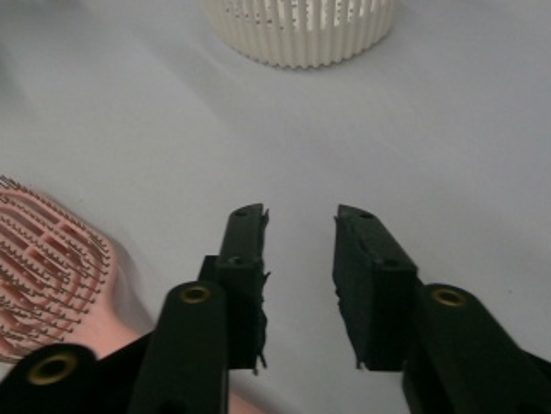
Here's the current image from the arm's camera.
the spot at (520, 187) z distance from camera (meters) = 0.191
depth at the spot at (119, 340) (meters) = 0.157
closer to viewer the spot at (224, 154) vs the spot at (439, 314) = spot at (439, 314)
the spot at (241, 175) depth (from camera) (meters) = 0.212
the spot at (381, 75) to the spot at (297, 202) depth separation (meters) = 0.039
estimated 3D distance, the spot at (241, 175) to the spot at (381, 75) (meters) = 0.111
